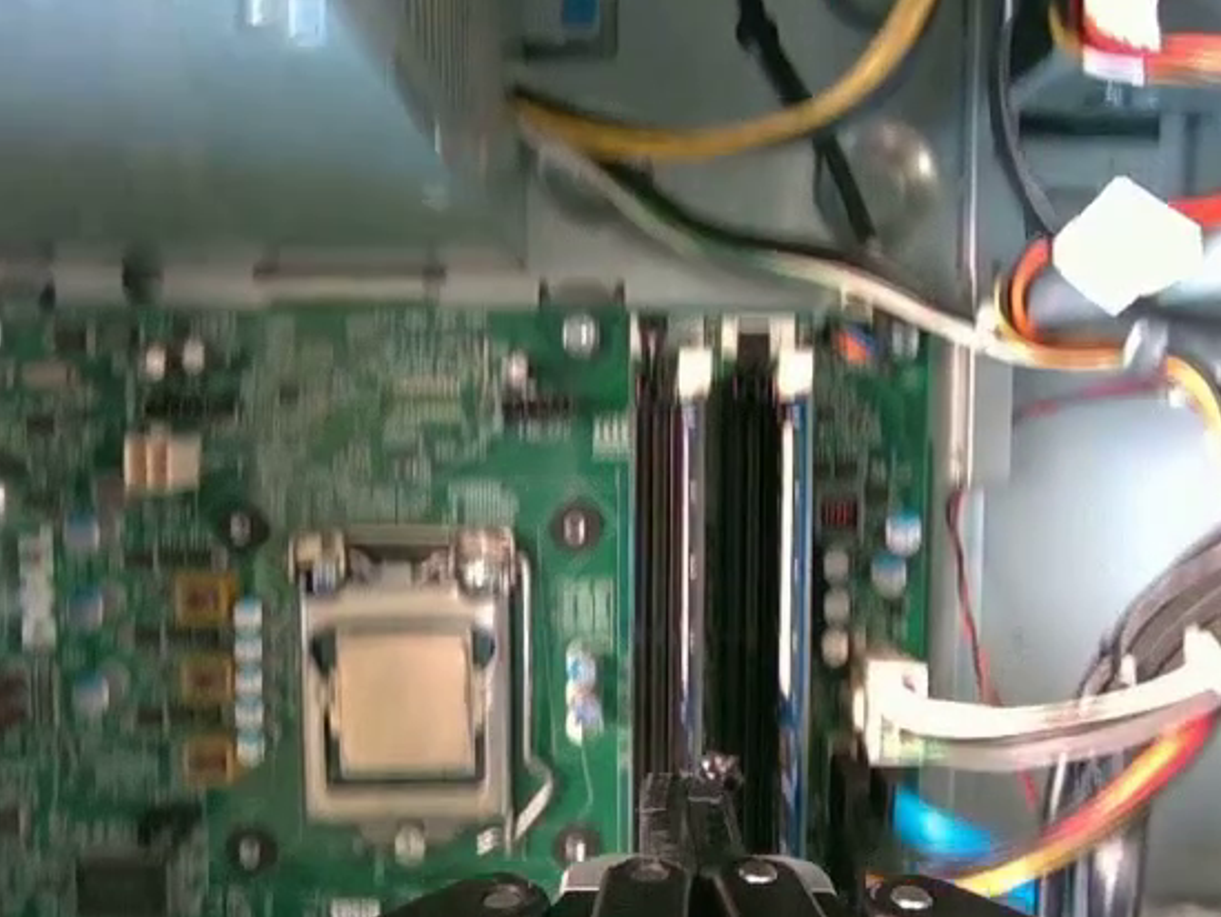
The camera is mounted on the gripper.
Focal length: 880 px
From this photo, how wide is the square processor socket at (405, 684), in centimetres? 3
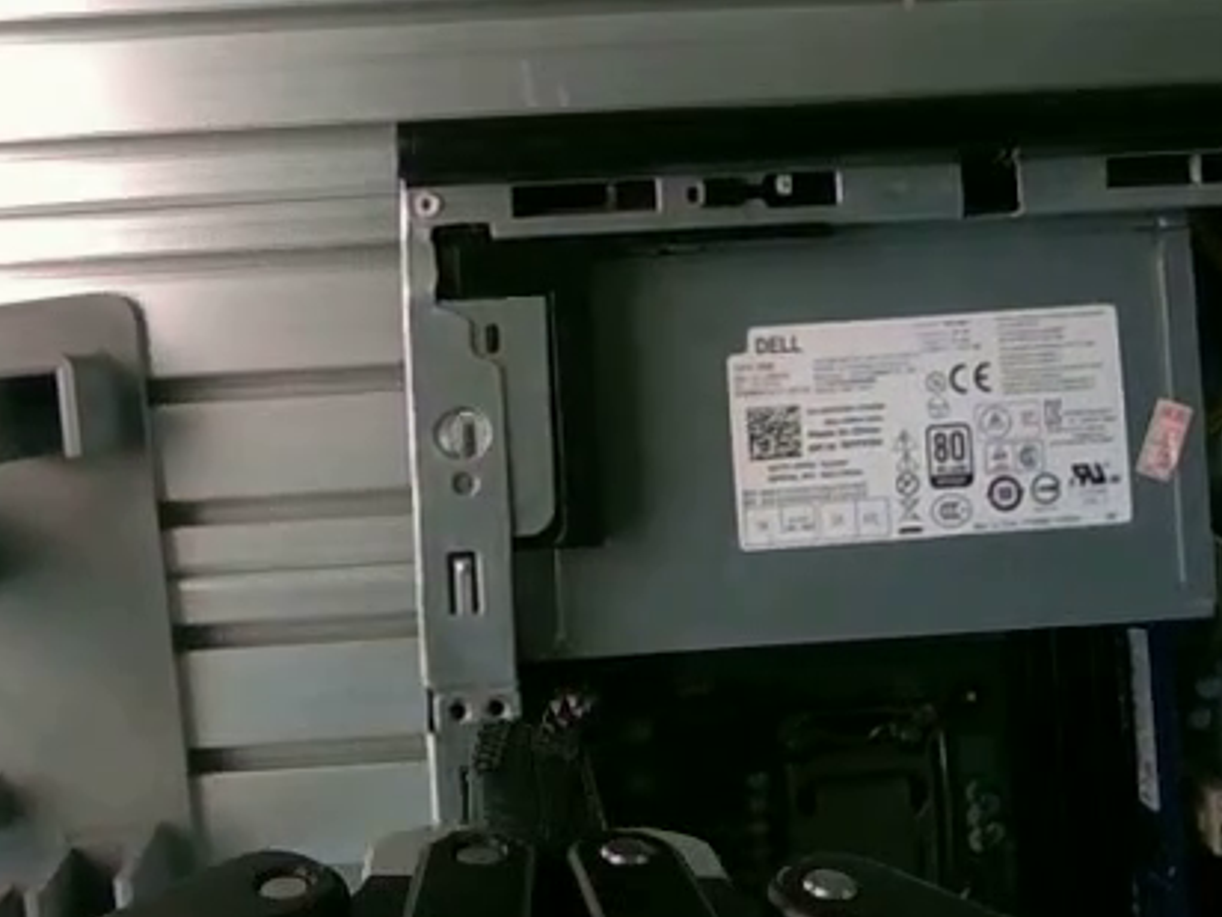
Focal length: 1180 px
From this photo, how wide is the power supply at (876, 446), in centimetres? 8
